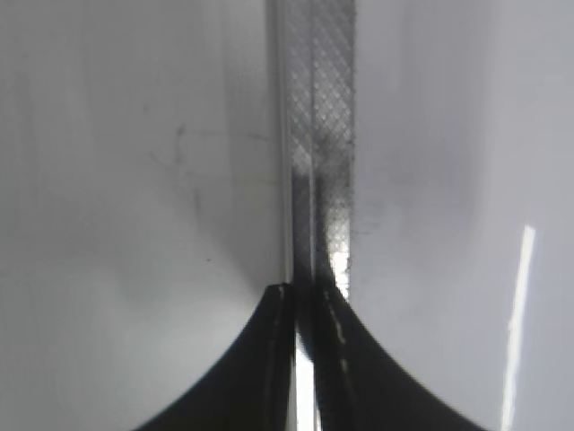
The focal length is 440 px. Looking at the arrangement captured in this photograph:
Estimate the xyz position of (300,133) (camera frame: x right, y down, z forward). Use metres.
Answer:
(0.003, -0.017, 0.108)

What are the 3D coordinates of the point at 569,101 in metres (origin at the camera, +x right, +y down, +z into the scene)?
(0.077, -0.027, 0.121)

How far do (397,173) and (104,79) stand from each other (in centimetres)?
7.4

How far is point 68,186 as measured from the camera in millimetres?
105

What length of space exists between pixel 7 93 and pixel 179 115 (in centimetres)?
3.8

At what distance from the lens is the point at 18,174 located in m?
0.10

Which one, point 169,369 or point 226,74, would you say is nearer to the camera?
point 226,74

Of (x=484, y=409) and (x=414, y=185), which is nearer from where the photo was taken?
(x=414, y=185)

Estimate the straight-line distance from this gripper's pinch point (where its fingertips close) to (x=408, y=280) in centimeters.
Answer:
3.3

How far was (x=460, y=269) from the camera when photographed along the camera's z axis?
0.12m

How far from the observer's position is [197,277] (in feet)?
0.39

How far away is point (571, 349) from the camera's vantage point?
0.459 ft

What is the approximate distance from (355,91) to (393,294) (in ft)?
0.19

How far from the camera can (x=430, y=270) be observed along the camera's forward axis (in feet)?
0.41

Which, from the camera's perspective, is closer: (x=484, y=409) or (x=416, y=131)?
(x=416, y=131)

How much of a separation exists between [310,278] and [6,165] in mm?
78

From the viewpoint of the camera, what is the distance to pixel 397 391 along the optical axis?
0.07 meters

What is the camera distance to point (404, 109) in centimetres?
11.1

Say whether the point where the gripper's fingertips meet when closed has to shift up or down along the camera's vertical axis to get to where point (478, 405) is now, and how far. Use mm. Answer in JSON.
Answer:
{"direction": "down", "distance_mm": 33}

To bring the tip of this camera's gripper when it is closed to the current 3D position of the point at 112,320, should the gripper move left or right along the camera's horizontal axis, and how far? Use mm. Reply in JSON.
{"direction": "left", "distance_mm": 49}

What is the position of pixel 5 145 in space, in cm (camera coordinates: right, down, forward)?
(-6.4, -1.3, 10.2)

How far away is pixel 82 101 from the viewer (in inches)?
3.95

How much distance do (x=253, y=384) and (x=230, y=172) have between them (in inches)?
2.09

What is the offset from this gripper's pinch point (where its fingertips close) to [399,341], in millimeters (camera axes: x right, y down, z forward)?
(31, 10, 10)

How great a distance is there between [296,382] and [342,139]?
0.07m
